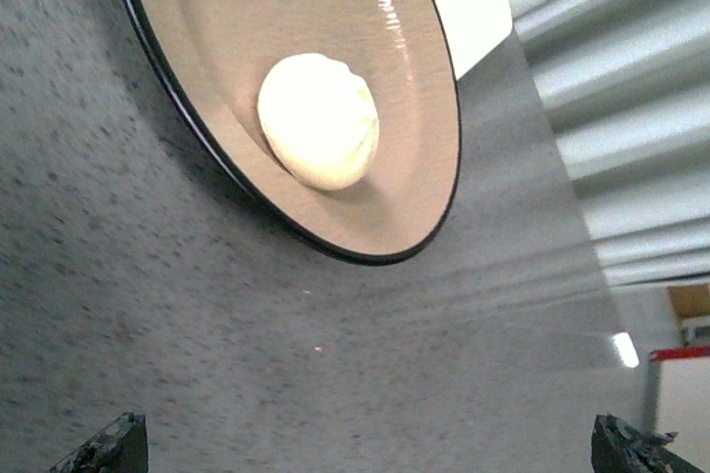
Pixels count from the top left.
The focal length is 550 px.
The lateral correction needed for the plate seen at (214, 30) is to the left.
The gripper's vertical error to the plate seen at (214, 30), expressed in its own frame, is 56 millimeters up.
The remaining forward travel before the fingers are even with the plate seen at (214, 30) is 185 millimeters.
